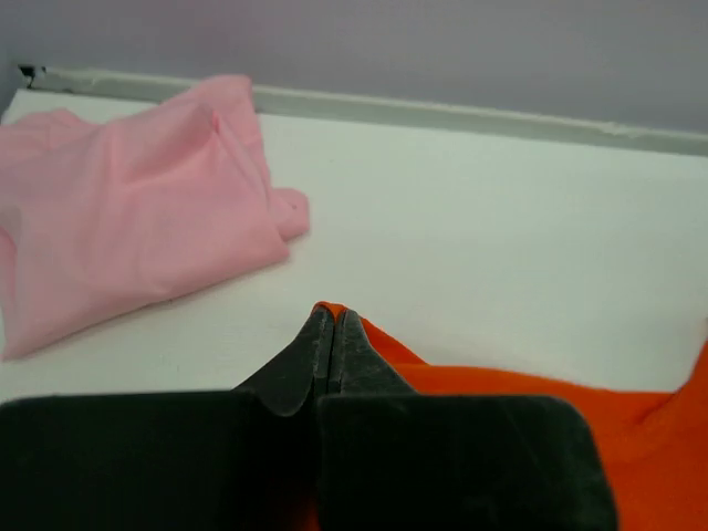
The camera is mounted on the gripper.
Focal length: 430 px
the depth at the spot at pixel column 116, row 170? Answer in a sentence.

From the lens, the spot at pixel column 116, row 170 is about 33.9cm away.

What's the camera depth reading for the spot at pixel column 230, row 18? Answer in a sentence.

The camera is separated from the spot at pixel column 230, row 18 by 37.6cm.

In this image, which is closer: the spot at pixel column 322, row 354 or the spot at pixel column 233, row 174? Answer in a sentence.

Between the spot at pixel column 233, row 174 and the spot at pixel column 322, row 354, the nearer to the camera turns out to be the spot at pixel column 322, row 354.

